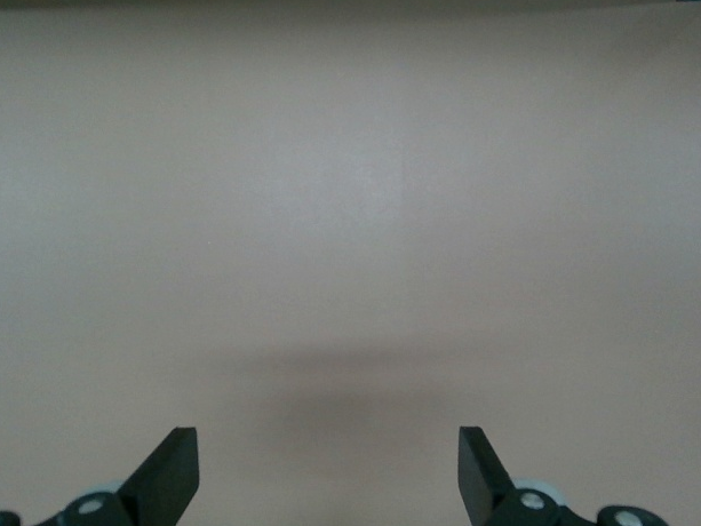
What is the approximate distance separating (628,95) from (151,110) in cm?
63.6

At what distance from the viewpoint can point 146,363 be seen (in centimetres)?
61.4

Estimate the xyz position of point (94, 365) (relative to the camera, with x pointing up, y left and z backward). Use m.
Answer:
(-0.142, 0.356, -0.615)

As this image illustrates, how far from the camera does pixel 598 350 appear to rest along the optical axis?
598mm

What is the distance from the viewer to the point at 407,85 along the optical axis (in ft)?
1.928

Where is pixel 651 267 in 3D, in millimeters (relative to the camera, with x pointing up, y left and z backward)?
(-5, -409, -591)

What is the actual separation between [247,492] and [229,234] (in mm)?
365

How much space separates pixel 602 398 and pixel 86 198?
2.488 feet

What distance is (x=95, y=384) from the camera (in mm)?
617

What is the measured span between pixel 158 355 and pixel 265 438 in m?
0.189

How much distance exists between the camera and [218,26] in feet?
1.954

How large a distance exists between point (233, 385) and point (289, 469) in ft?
0.469

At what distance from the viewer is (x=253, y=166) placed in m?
0.595

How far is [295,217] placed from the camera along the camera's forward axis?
23.52 inches

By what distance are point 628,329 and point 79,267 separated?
2.482 ft

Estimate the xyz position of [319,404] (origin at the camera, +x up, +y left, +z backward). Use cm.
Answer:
(-19.6, 4.3, -61.4)

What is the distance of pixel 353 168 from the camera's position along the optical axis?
0.593 meters

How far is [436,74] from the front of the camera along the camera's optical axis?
0.587m
